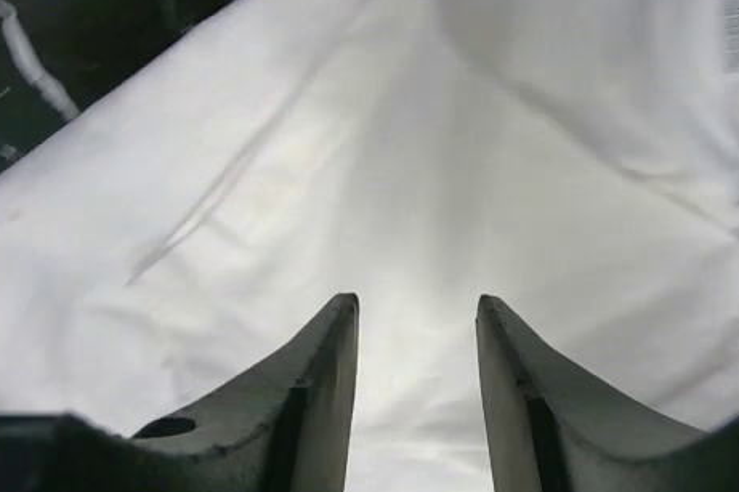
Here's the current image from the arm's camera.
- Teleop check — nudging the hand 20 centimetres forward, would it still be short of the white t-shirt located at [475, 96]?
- No.
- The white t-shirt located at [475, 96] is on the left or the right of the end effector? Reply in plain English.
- Relative to my fingers, the white t-shirt located at [475, 96] is on my right.
